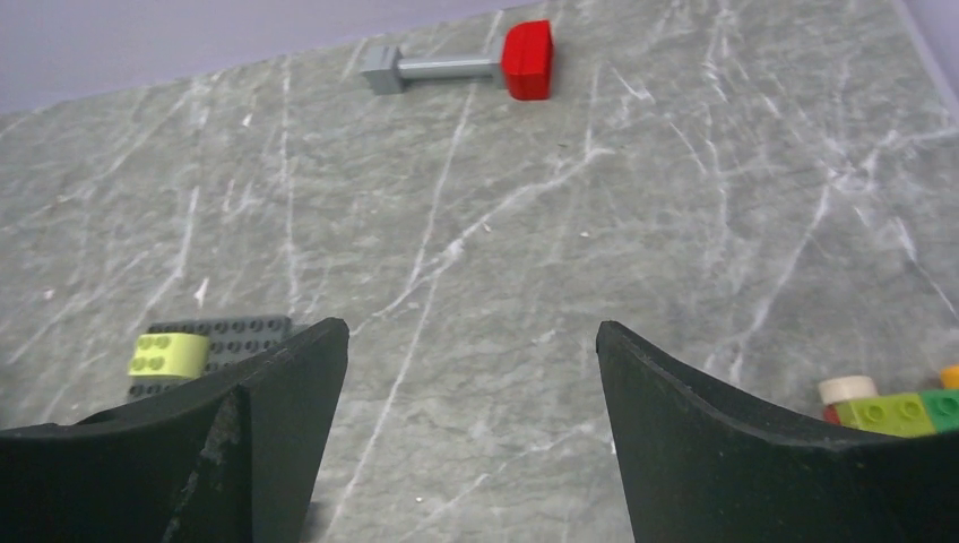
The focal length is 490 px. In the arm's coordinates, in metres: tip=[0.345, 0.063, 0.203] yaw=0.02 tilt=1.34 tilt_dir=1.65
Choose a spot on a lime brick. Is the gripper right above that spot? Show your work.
Lime brick: at (890, 415)
Where the gripper would land: (549, 430)
Error right in the image ≈ 0.176 m
Error up in the image ≈ -0.006 m (as if seen from straight overhead; perspective puts the point's pixel above the landing spot)
Image right, in the arm's axes = (cos(yaw), sin(yaw)) = (cos(0.02), sin(0.02)) = (1.000, 0.020)
Image up, in the arm's axes = (-sin(yaw), cos(yaw)) = (-0.020, 1.000)
Move = error right * image right + error up * image up = 0.176 * (1.000, 0.020) + (-0.006) * (-0.020, 1.000) = (0.176, -0.002) m
Target = tip + move = (0.345, 0.063) + (0.176, -0.002) = (0.521, 0.061) m
Length of the move = sqrt(0.176^2 + (-0.002)^2) = 0.176 m
Lined up (within 0.02 m)? 0.176 >= 0.02, so no
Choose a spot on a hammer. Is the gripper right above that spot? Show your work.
Hammer: at (517, 61)
Where the gripper would land: (549, 430)
Error right in the image ≈ -0.007 m
Error up in the image ≈ 0.297 m
Image right, in the arm's axes = (cos(yaw), sin(yaw)) = (cos(0.02), sin(0.02)) = (1.000, 0.020)
Image up, in the arm's axes = (-sin(yaw), cos(yaw)) = (-0.020, 1.000)
Move = error right * image right + error up * image up = -0.007 * (1.000, 0.020) + 0.297 * (-0.020, 1.000) = (-0.013, 0.297) m
Target = tip + move = (0.345, 0.063) + (-0.013, 0.297) = (0.332, 0.360) m
Length of the move = sqrt((-0.013)^2 + 0.297^2) = 0.297 m
Lined up (within 0.02 m)? 0.297 >= 0.02, so no
